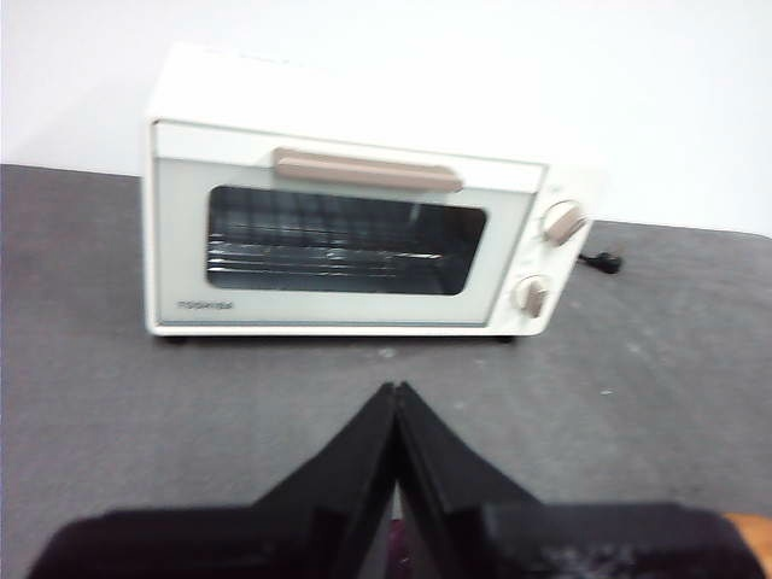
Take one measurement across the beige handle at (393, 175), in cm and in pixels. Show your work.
Real span: about 13.1 cm
Edges: (274, 161), (462, 183)
Span in pixels = sqrt((462 - 274)^2 + (183 - 161)^2) = 189 px
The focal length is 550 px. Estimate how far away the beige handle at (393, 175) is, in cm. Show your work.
Distance from the camera = focal length * real span / span in pixels = 550 * 13.1 / 189 = 38.1 cm
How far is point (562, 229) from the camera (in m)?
0.46
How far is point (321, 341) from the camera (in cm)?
51.1
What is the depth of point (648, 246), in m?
0.87
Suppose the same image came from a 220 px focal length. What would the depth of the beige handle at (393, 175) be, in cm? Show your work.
Distance from the camera = focal length * real span / span in pixels = 220 * 13.1 / 189 = 15.2 cm
